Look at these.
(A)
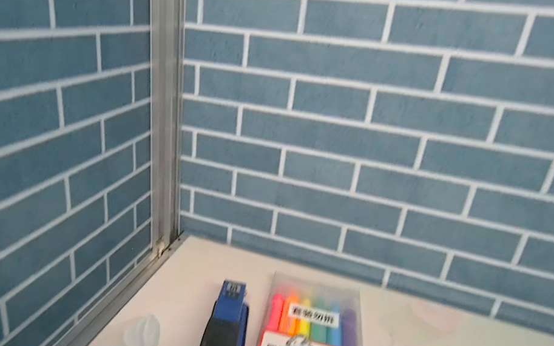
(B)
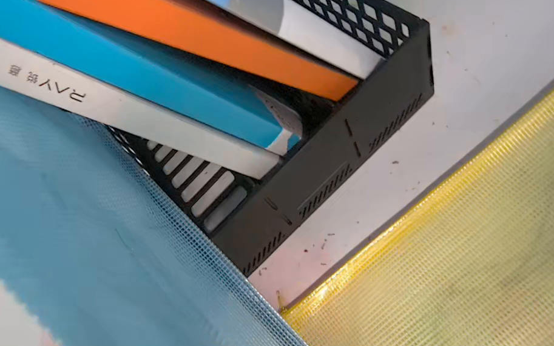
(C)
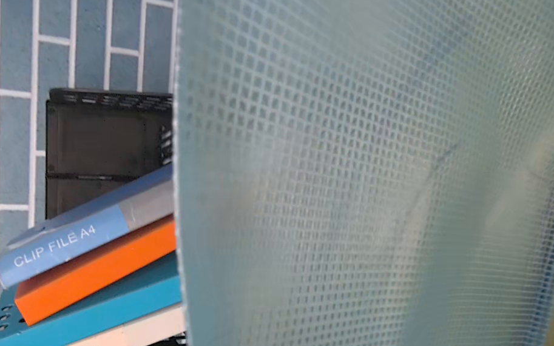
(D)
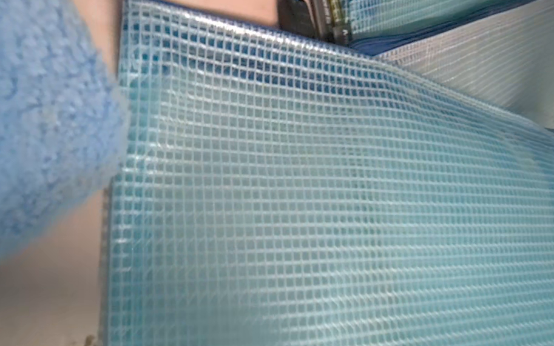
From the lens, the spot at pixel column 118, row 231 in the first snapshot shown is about 471 millimeters away.
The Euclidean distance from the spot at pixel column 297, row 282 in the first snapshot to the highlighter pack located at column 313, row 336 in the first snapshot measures 87 millimeters.
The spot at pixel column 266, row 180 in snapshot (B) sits 310 millimeters from the camera.
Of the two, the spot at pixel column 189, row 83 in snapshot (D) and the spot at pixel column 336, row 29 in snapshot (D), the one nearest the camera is the spot at pixel column 189, row 83 in snapshot (D).
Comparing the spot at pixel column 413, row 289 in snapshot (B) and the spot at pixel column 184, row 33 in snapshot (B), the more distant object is the spot at pixel column 413, row 289 in snapshot (B).
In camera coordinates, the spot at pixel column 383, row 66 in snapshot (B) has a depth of 311 millimeters.
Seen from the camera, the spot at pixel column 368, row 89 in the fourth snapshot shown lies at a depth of 160 millimeters.
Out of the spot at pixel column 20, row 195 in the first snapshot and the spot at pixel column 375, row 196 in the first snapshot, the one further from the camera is the spot at pixel column 375, row 196 in the first snapshot.
